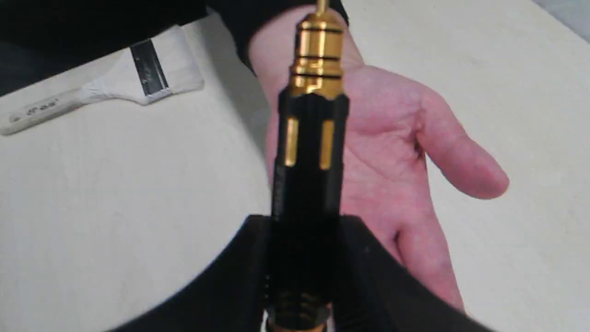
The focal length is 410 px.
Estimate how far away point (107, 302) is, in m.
0.353
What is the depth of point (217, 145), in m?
0.430
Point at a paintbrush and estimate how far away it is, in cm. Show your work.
Pixel: (154, 73)
Endpoints: (11, 134), (193, 54)
Size in pixels = √((193 - 11)² + (134 - 54)²) = 199 px
Actual size ≈ 22.4 cm
Depth = focal length × actual size / size in pixels = 410 × 22.4 / 199 = 46.2 cm
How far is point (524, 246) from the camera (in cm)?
34.4
